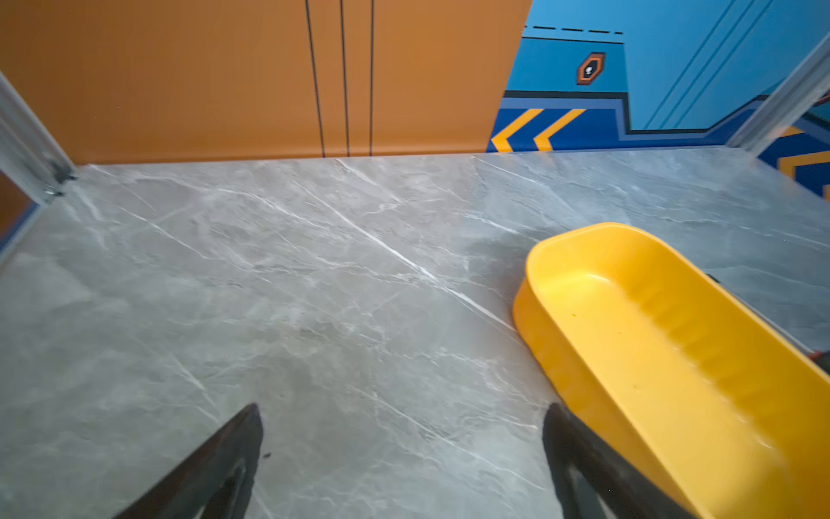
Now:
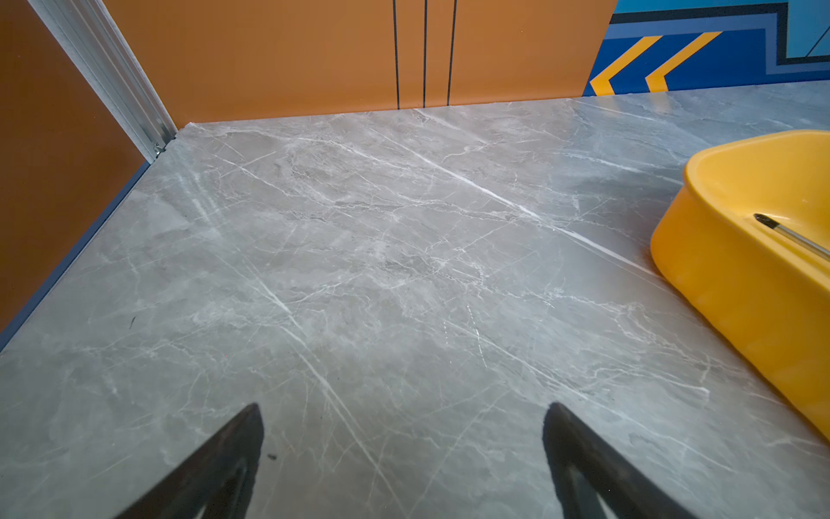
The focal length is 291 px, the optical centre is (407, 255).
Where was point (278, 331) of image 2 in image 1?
[191, 411]
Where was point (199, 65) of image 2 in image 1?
[101, 106]
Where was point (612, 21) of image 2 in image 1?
[505, 95]
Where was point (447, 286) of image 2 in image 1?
[353, 351]
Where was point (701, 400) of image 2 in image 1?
[531, 435]
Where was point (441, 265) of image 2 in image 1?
[350, 330]
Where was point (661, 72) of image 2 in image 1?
[545, 135]
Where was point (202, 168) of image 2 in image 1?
[106, 225]
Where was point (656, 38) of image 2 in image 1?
[539, 110]
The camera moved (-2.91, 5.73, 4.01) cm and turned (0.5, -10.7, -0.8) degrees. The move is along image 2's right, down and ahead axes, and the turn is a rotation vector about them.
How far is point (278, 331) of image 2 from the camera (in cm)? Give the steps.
Match in image 1: (191, 411)
Lens distortion: small, but non-square pixels can throw off triangulation
Depth by eye ≈ 19.3 cm
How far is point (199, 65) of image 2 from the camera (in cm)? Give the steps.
Match in image 1: (101, 106)
Lens distortion: small, but non-square pixels can throw off triangulation
Depth by eye ≈ 36.8 cm
